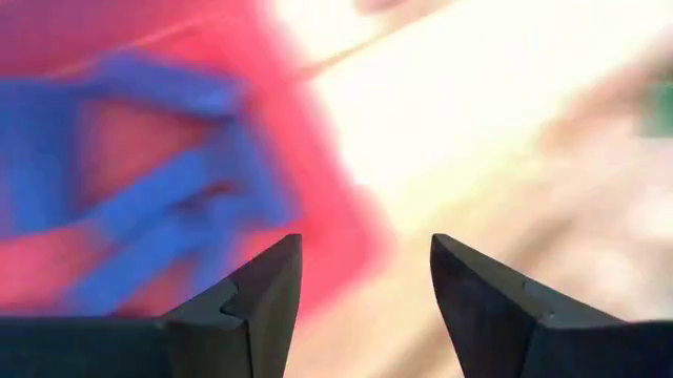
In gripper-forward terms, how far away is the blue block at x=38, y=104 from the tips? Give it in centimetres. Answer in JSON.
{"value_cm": 9.1}
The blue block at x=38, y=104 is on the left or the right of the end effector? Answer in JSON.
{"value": "left"}
